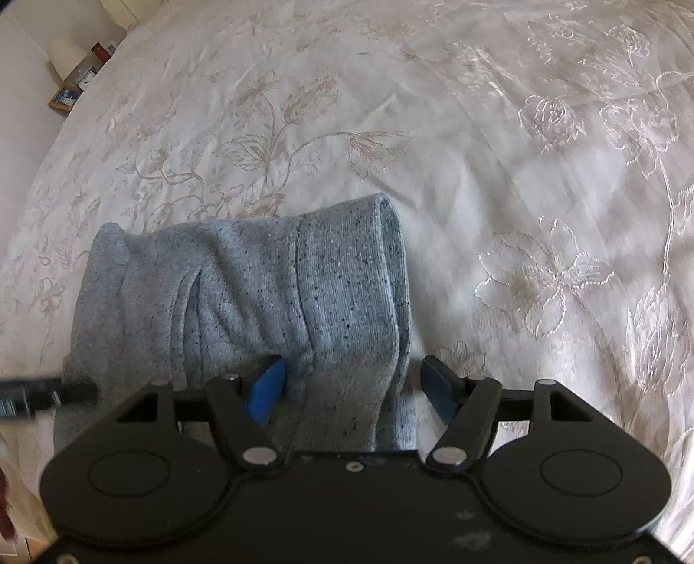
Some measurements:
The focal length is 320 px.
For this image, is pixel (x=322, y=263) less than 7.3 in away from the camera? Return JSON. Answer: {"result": true}
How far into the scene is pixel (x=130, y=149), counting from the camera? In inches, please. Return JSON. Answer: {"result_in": 13}
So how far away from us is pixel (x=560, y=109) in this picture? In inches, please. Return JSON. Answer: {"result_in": 7}
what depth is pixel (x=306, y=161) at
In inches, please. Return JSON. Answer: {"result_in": 9}
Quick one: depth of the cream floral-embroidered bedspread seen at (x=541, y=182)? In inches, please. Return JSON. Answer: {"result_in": 7}
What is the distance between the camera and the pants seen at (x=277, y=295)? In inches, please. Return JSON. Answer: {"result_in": 6}
